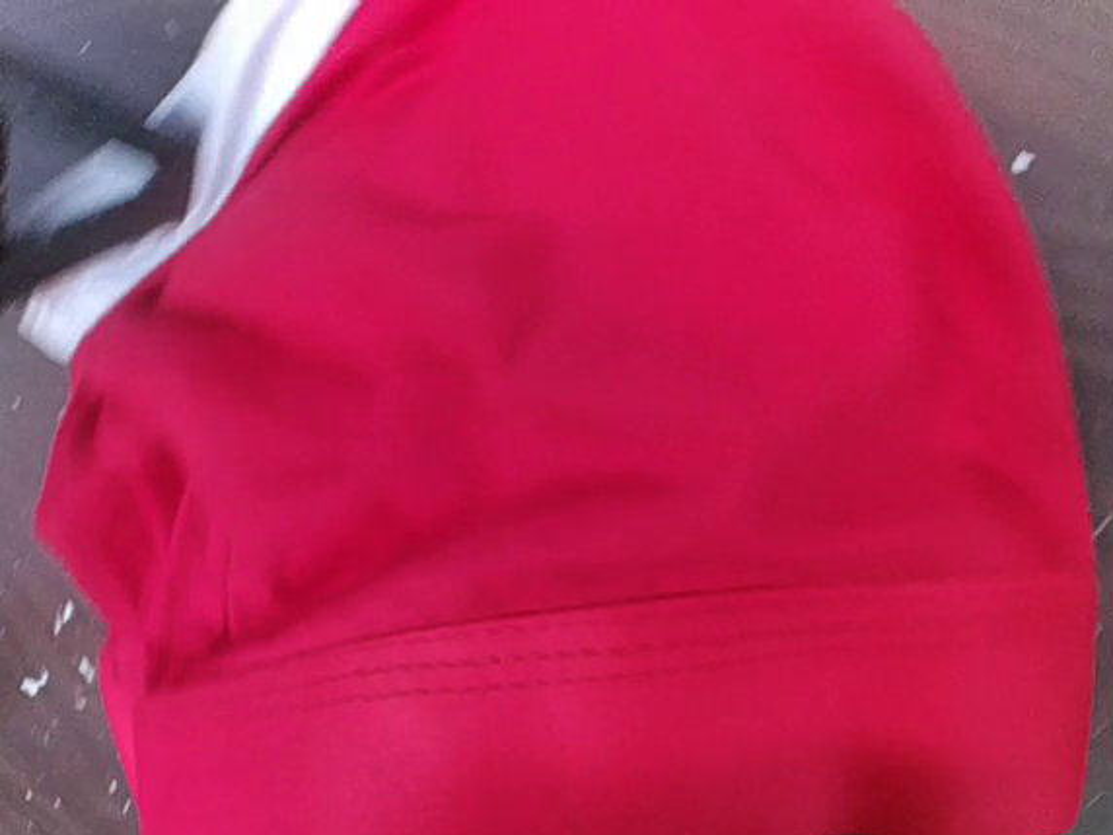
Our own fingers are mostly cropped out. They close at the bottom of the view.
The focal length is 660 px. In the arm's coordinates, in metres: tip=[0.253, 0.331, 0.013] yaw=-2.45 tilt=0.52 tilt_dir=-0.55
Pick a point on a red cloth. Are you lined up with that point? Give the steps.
Red cloth: pixel (569, 510)
Spot straight below the gripper: (642, 817)
Gap right in the picture ≈ -0.008 m
Gap up in the picture ≈ 0.048 m
Picture right, in the arm's axes = (cos(yaw), sin(yaw)) = (cos(-2.45), sin(-2.45)) = (-0.770, -0.638)
Picture up, in the arm's axes = (-sin(yaw), cos(yaw)) = (0.638, -0.770)
Move = gap right · picture right + gap up · picture up = -0.008 · (-0.770, -0.638) + 0.048 · (0.638, -0.770) = (0.037, -0.032) m
Goal = tip + move = (0.253, 0.331) + (0.037, -0.032) = (0.290, 0.299) m
Length of the move = √(0.037² + (-0.032)²) = 0.049 m
Lined up (within 0.02 m)? 0.049 ≥ 0.02, so no
